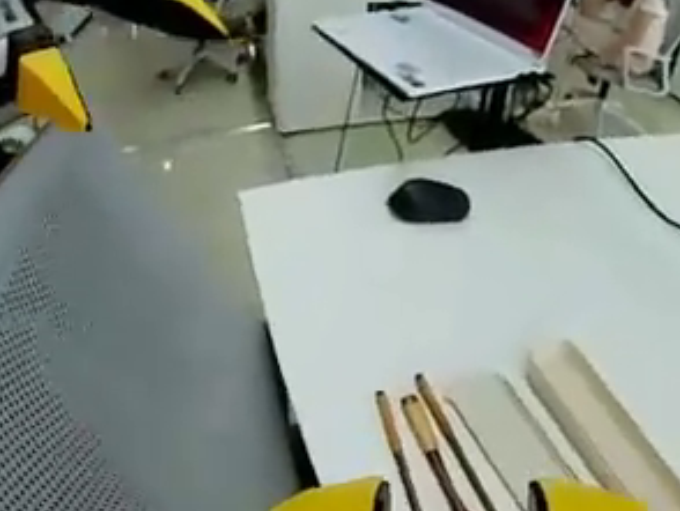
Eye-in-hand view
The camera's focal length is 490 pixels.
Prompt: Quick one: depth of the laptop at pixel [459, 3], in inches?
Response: 31.7 in.

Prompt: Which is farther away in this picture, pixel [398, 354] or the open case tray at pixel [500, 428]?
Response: The more distant is pixel [398, 354].

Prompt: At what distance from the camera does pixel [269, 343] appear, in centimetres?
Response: 47.4 cm or so.

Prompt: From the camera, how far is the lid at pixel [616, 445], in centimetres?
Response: It's roughly 34.0 cm from the lens.

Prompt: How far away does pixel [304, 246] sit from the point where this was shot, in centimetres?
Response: I'd estimate 55.1 cm.

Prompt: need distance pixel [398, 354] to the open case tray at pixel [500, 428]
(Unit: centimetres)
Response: Approximately 11.5 cm.

